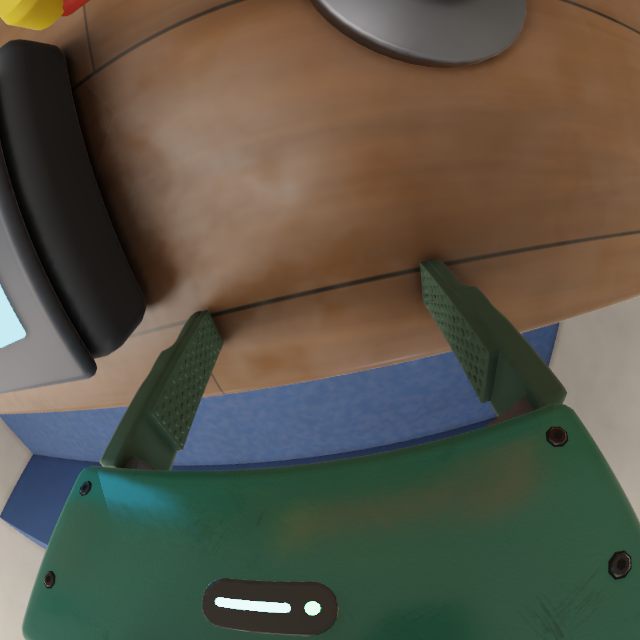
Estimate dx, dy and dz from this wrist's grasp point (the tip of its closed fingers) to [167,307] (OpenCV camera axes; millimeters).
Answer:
(-77, 1, 0)

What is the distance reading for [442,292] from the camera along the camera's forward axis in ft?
0.360

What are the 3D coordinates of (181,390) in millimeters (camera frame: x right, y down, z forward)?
(-54, 27, 109)

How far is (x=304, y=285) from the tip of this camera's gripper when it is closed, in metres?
0.011

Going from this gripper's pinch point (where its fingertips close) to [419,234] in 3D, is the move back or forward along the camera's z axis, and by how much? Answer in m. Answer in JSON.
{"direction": "back", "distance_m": 0.018}

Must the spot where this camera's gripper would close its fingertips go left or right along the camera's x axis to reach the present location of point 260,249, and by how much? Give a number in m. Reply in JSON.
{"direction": "left", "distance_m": 0.024}

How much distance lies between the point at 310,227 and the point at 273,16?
0.096 m

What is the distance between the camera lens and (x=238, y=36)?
8.2 cm

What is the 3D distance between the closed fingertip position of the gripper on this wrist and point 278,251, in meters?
0.031

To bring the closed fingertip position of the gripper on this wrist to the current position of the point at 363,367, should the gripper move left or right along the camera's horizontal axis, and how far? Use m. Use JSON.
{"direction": "right", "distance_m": 0.027}

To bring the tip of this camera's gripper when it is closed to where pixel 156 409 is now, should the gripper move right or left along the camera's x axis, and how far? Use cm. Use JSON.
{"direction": "left", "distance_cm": 5.3}

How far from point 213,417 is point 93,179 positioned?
4.436 feet

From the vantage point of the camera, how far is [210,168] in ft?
0.368

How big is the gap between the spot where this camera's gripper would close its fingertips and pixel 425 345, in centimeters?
6.5

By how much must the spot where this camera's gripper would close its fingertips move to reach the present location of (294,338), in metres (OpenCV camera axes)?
(-0.011, 0.017, 0.011)

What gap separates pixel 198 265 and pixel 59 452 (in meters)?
2.748

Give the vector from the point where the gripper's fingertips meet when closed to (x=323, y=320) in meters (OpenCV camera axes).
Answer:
(0.004, 0.007, 0.005)

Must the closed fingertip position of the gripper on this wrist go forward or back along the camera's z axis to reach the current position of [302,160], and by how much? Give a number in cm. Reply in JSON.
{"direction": "back", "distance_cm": 3.4}

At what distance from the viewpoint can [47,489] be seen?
1408mm

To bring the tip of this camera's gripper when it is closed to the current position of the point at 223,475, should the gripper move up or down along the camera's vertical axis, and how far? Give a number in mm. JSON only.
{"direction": "down", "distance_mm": 35}
